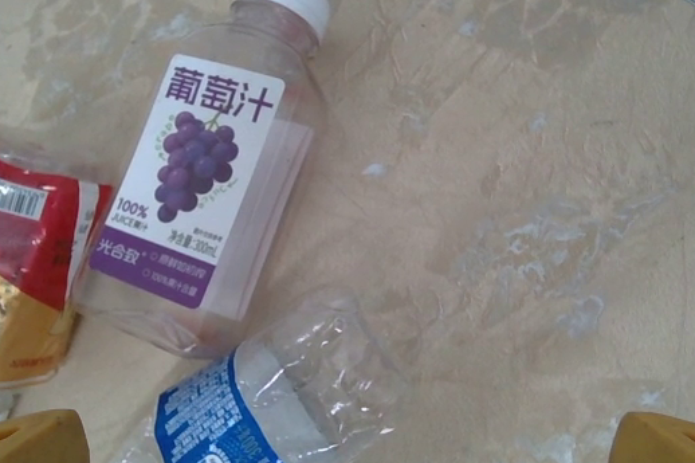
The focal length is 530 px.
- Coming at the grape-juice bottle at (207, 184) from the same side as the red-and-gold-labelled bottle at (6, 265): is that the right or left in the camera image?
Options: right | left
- left
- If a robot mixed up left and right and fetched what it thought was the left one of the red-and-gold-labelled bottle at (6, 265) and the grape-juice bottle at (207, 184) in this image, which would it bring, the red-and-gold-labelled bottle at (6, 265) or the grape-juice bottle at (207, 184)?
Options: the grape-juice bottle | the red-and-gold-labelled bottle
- the grape-juice bottle
